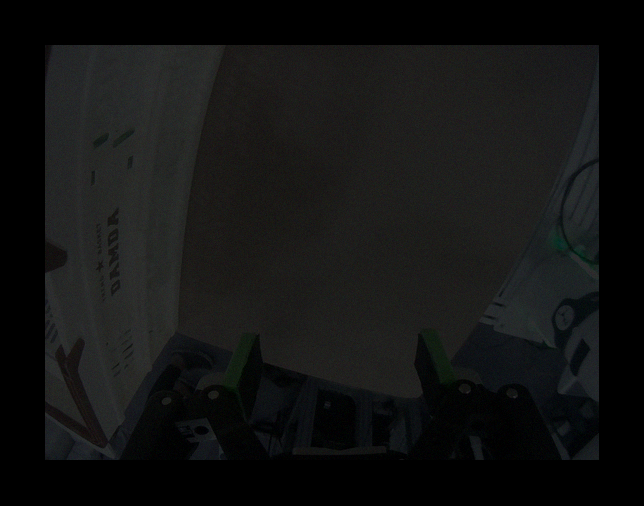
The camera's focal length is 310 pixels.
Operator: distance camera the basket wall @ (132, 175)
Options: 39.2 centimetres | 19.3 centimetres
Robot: 19.3 centimetres
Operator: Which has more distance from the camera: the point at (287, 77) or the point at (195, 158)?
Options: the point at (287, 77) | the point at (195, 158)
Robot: the point at (195, 158)
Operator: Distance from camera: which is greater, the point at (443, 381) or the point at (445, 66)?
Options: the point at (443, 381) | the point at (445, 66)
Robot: the point at (445, 66)
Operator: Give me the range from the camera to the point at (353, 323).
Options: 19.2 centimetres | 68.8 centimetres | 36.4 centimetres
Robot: 36.4 centimetres
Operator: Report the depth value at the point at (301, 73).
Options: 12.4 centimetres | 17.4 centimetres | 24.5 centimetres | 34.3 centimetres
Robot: 24.5 centimetres
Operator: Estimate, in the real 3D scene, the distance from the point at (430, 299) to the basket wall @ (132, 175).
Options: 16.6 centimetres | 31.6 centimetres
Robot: 31.6 centimetres
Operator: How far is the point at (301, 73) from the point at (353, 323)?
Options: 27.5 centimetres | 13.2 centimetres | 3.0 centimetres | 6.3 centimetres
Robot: 27.5 centimetres
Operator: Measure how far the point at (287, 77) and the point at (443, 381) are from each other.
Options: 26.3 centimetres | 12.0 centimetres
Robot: 26.3 centimetres
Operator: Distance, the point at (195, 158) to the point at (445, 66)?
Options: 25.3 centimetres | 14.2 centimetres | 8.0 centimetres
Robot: 25.3 centimetres
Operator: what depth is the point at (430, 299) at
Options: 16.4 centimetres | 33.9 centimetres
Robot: 33.9 centimetres
